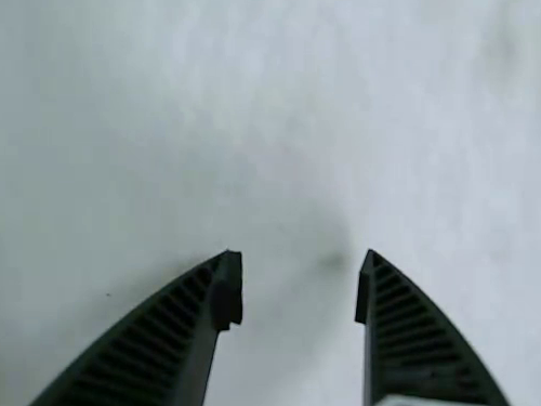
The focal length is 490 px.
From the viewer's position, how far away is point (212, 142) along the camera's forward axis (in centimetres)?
13.3

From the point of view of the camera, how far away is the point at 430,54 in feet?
0.410

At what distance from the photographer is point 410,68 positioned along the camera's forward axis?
126 mm

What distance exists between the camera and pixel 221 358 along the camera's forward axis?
5.42 inches

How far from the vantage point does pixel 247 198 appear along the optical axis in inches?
5.25

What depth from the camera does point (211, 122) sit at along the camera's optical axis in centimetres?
13.3

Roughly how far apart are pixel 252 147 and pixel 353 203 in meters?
0.031

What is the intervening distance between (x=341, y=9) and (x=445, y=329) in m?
0.082

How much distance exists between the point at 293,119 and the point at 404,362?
6.8cm

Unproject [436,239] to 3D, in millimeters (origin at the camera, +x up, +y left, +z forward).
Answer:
(-10, -44, 129)

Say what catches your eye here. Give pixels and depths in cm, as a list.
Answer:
- table (245,68): 13.0 cm

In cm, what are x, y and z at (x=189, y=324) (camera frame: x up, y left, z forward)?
(-2.6, 1.8, 10.7)

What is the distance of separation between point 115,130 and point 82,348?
0.063m

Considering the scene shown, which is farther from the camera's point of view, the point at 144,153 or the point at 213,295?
the point at 144,153

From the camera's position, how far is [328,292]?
0.133 m

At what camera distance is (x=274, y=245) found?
0.134m

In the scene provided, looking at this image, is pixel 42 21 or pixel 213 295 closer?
pixel 213 295
